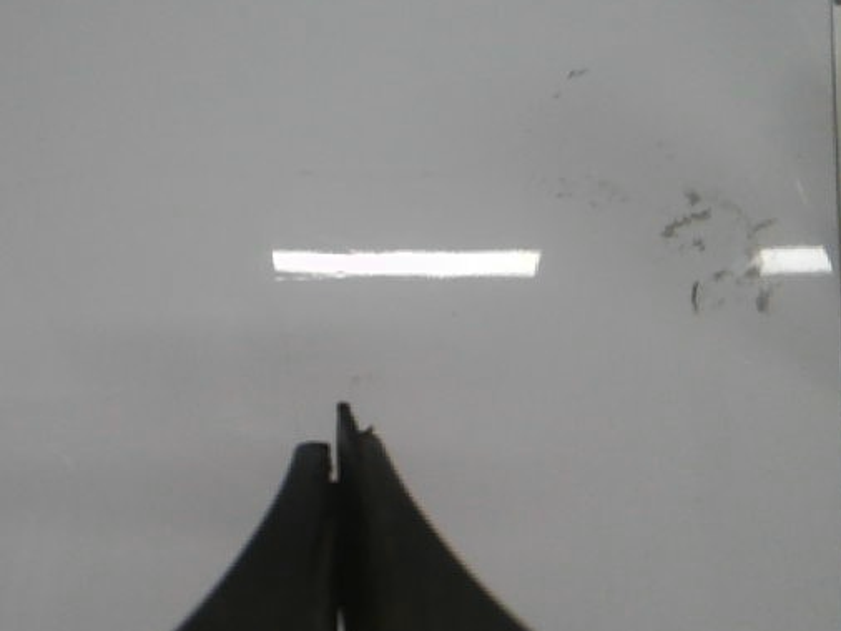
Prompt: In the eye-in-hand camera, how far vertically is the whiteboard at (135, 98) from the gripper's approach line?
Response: 0.6 inches up

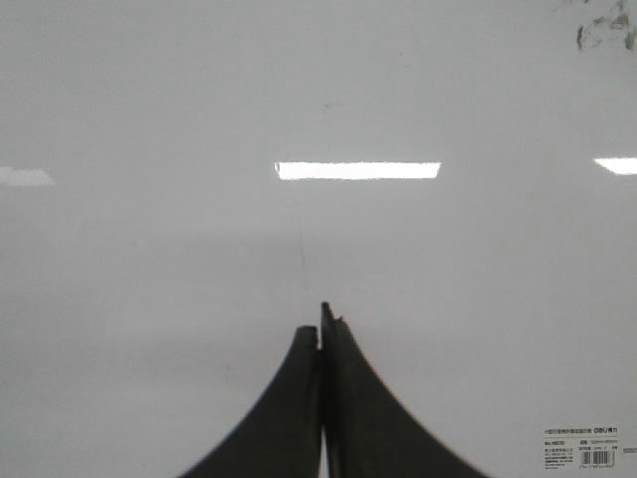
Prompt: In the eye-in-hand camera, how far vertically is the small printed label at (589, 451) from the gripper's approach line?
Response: 7.9 inches down

